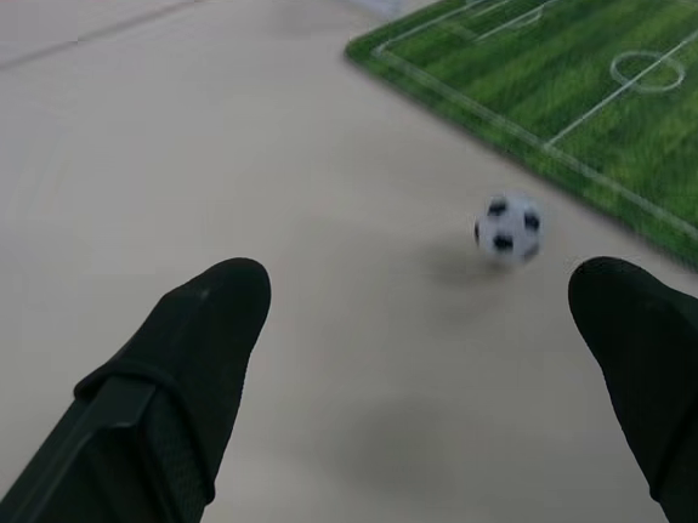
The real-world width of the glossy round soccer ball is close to 2 cm.
